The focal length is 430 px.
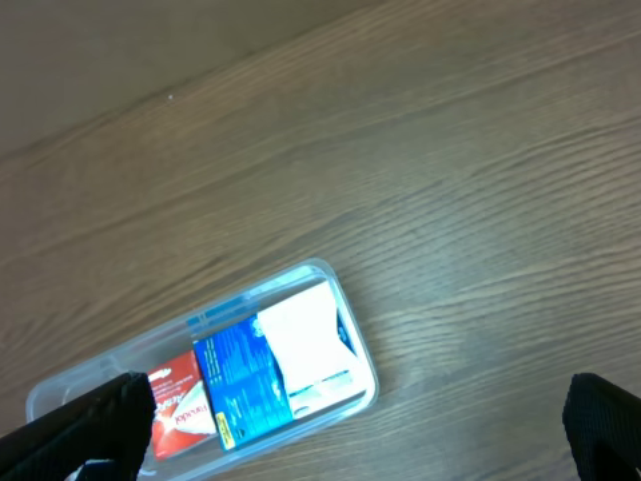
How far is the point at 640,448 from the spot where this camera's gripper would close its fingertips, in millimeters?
53

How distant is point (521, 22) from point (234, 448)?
0.55 m

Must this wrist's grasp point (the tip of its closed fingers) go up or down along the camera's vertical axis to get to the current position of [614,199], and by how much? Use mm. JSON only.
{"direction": "up", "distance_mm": 75}

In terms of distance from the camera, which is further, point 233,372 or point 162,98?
point 162,98

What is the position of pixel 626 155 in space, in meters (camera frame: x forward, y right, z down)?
(0.413, 0.310, -0.086)

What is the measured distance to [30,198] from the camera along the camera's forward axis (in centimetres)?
62.6

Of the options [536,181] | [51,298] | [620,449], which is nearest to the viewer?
[620,449]

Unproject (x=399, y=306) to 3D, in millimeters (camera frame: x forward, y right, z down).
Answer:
(445, 83, 69)

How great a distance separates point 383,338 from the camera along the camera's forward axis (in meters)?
0.44

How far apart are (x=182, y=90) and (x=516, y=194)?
1.466 feet

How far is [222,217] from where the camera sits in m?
0.53

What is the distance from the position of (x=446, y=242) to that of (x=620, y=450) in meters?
0.39

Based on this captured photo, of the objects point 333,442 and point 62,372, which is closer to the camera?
point 333,442

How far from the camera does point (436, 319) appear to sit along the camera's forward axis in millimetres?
432

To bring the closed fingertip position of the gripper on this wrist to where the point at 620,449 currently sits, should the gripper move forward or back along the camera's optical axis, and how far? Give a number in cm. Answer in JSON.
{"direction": "back", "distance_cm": 2.3}

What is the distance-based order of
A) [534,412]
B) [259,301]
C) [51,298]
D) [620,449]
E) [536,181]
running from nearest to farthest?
[620,449] → [534,412] → [536,181] → [259,301] → [51,298]

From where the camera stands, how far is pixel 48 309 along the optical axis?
1.877 ft

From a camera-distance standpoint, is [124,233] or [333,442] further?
[124,233]

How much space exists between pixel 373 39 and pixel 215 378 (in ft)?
1.42

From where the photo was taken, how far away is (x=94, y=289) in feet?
1.83

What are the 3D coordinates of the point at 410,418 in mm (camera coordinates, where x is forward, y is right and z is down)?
(418, 89, 174)

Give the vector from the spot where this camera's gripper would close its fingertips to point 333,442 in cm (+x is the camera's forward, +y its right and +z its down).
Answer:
(33.9, 0.6, 16.8)

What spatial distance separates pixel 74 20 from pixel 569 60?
53.6cm

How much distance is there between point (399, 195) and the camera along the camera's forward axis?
1.550 ft

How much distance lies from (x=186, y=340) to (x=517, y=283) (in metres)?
0.36

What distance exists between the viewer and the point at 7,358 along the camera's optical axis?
0.57 meters

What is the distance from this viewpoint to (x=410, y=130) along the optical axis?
1.597 ft
